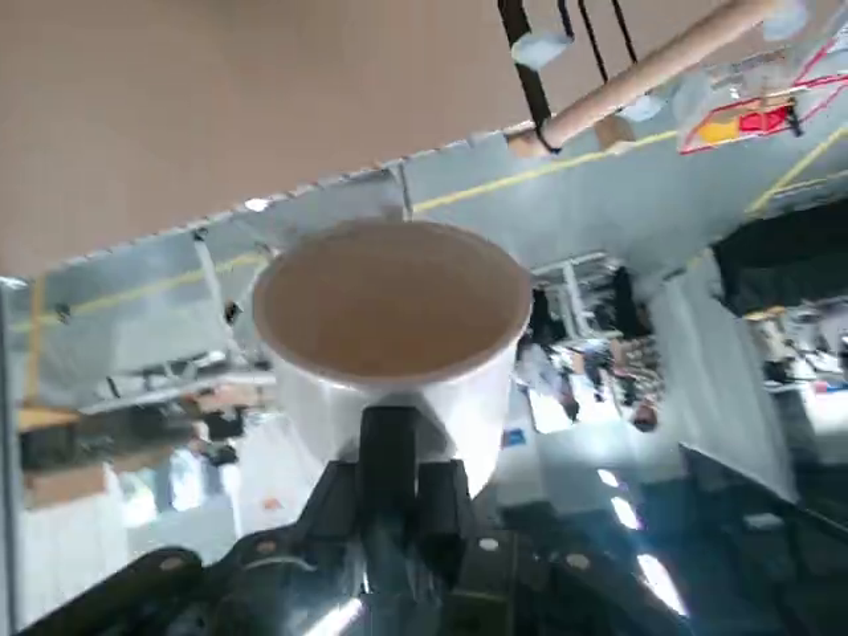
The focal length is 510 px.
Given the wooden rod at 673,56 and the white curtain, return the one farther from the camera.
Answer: white curtain
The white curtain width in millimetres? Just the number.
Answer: 992
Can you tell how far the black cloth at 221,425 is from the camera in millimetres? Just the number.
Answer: 2523
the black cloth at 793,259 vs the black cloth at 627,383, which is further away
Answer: black cloth at 627,383
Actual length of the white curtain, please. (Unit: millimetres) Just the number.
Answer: 2226
